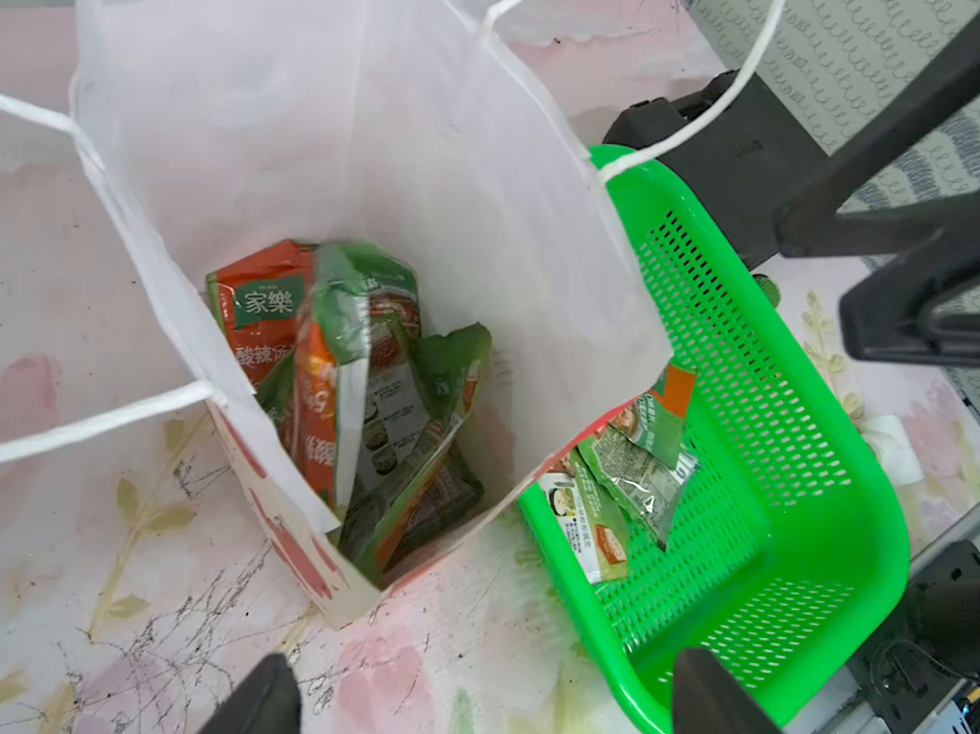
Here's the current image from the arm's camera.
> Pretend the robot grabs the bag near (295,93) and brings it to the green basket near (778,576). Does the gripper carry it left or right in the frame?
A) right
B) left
A)
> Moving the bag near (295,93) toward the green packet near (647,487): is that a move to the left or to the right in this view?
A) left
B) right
B)
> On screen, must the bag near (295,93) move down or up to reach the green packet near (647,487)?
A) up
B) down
B)
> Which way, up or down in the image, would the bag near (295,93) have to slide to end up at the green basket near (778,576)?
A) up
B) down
B)
